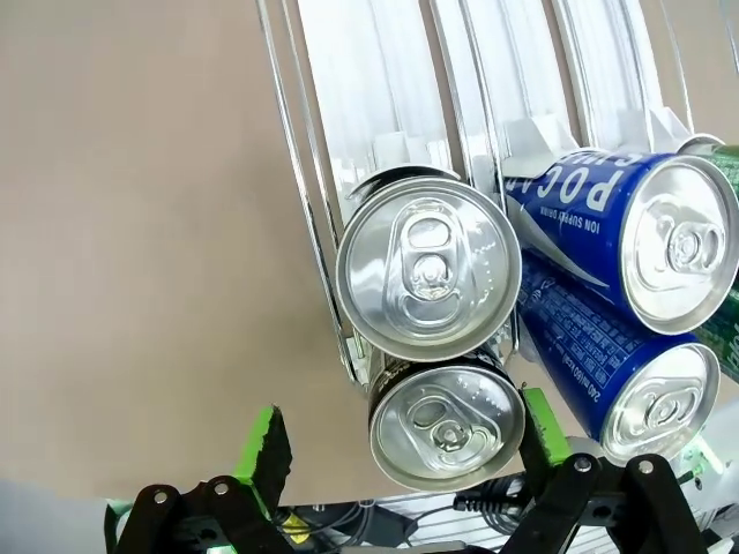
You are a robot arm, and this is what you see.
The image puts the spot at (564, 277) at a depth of 17.3 centimeters.
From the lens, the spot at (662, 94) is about 20.6 centimeters away.
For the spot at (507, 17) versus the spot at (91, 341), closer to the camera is the spot at (507, 17).
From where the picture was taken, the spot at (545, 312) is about 16.6 centimeters away.
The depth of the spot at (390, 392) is 12.4 centimeters.
